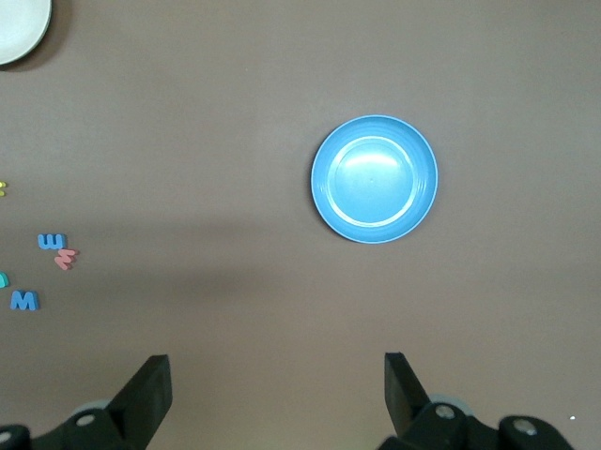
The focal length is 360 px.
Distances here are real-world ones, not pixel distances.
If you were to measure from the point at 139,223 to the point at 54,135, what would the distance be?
0.182 meters

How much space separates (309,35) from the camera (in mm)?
545

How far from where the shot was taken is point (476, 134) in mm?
573

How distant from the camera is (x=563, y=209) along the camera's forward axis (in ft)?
1.952

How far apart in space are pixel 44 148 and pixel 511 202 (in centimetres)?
74.3

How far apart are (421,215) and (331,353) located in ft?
0.908

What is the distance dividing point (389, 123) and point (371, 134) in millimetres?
31

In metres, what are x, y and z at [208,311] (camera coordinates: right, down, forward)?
(-0.155, 0.141, 0.599)

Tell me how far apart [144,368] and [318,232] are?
462 millimetres

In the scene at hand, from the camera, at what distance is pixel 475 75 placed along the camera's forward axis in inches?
22.06

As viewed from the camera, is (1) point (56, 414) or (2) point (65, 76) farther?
(1) point (56, 414)

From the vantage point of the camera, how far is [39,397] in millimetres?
610

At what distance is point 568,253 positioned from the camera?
60.6 centimetres

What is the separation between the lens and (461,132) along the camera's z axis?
57.2 cm

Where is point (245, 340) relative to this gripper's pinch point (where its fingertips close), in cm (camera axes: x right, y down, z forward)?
(-8.5, 13.2, 44.5)

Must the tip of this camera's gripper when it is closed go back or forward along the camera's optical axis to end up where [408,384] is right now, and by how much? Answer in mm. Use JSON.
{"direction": "back", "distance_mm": 43}

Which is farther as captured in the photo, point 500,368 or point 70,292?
point 500,368

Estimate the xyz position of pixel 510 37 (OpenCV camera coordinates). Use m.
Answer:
(0.320, -0.291, 0.554)

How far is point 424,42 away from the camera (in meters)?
0.551

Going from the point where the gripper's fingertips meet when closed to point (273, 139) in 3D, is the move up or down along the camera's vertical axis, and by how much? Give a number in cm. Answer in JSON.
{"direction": "up", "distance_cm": 19.5}

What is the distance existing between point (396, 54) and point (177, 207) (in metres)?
0.414

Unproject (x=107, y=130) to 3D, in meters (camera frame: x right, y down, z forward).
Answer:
(-0.299, -0.147, 0.553)

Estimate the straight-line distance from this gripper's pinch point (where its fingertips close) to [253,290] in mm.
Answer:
441

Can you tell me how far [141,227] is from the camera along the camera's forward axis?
0.575 metres

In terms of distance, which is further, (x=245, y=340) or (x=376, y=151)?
(x=245, y=340)

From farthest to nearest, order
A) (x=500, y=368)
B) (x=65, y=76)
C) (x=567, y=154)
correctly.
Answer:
(x=500, y=368) → (x=567, y=154) → (x=65, y=76)

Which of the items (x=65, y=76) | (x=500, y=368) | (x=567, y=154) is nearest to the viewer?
(x=65, y=76)
